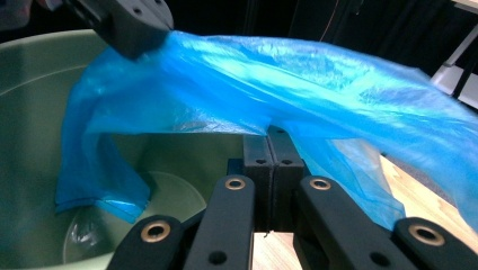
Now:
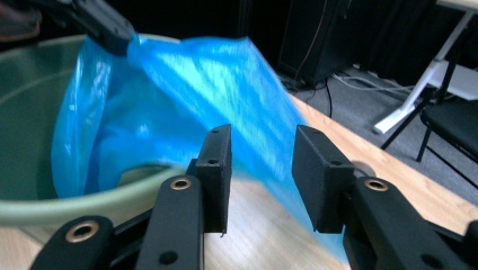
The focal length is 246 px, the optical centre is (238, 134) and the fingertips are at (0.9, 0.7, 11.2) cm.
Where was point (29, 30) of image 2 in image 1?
[14, 18]
